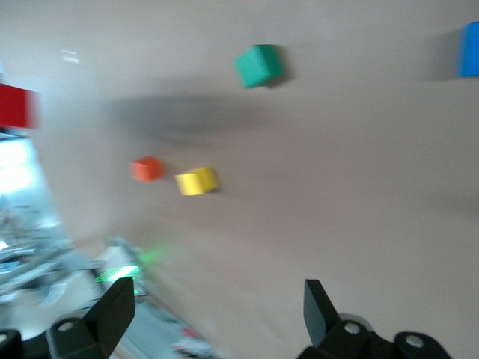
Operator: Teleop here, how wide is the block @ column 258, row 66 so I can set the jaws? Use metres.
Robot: 0.072 m, roughly.
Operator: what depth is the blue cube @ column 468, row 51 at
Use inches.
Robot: 11.2 in or so.
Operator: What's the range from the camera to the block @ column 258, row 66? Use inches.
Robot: 17.2 in, roughly.
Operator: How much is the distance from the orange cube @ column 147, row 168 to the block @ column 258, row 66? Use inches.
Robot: The distance is about 16.6 in.
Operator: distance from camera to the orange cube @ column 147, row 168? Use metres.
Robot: That's 0.733 m.
